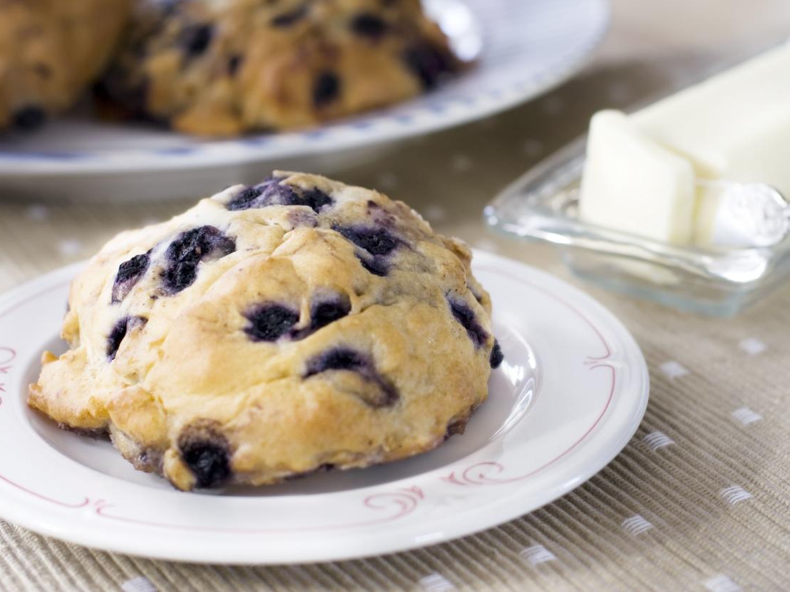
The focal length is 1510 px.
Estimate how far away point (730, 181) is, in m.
0.405
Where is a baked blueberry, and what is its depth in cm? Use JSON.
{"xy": [359, 368], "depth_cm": 30.5}
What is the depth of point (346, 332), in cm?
30.5
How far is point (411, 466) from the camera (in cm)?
30.9
